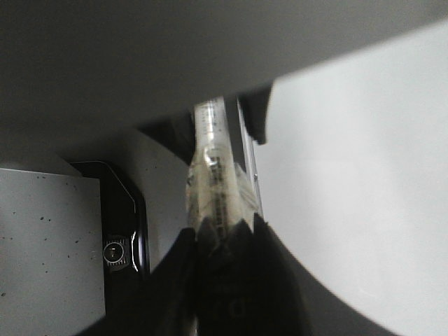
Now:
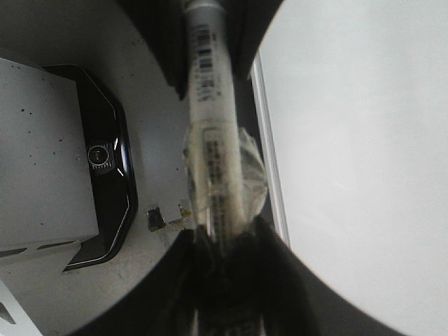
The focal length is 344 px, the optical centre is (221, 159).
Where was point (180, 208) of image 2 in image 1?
hidden
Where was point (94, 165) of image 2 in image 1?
[108, 262]
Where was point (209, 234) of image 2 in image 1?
moved
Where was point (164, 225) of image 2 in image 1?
hidden
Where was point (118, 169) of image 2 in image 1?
[133, 264]
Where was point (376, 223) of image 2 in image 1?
out of view
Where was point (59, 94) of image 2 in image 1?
[81, 195]
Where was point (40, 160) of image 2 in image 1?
[53, 267]
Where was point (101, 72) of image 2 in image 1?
[127, 165]
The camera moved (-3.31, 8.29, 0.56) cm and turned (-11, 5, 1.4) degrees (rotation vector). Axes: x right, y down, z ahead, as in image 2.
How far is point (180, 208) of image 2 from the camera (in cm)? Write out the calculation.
Match in image 1: hidden, so can't triangulate
Estimated depth: about 106.8 cm
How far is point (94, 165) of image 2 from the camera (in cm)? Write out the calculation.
Match in image 1: (108, 262)
Lens distortion: small
Without the rotation = (108, 262) rotated by (11, -5, -1.4) degrees = (81, 198)
Shift in y = 198 - 165 = 33 px
Pixels from centre = 198 - 159 = 39 px
Depth = (focal length * move down - pixels from centre * move ahead) / shift = (344 * 8.29 - 39 * 0.56) / 33 = (2851.76 - 21.84) / 33 = 2829.92 / 33 = 85.8 cm
